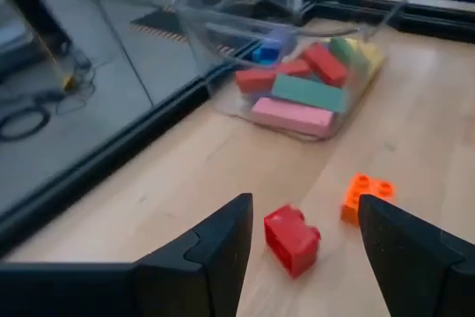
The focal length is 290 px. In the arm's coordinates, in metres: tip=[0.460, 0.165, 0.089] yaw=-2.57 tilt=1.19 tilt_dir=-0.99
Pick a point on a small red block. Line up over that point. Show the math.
Small red block: pixel (291, 239)
Where the gripper would land: (301, 306)
Offset right in the picture ~ -0.005 m
Offset up in the picture ~ 0.025 m
Picture right, in the arm's axes = (cos(yaw), sin(yaw)) = (cos(-2.57), sin(-2.57)) = (-0.841, -0.541)
Picture up, in the arm's axes = (-sin(yaw), cos(yaw)) = (0.541, -0.841)
Move = offset right * picture right + offset up * picture up = -0.005 * (-0.841, -0.541) + 0.025 * (0.541, -0.841) = (0.018, -0.018) m
Target = tip + move = (0.460, 0.165) + (0.018, -0.018) = (0.478, 0.147) m
Distance to move = sqrt(0.018**2 + (-0.018)**2) = 0.025 m
Lined up before the move (within 0.02 m)? 0.025 >= 0.02, so no
